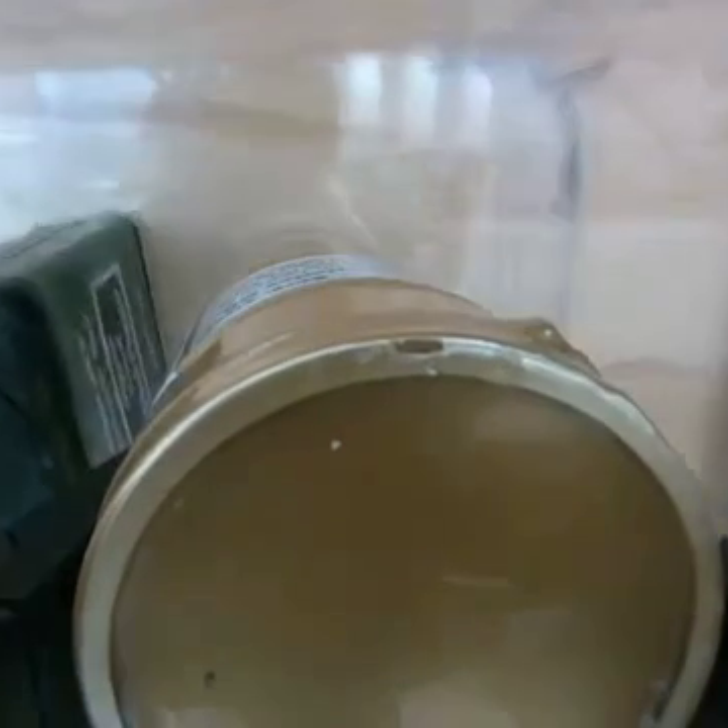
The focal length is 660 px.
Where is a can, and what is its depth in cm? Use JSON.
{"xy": [405, 544], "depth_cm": 6.8}
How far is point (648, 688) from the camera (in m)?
0.07
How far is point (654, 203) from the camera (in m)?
0.18
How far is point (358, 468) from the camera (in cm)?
6.6
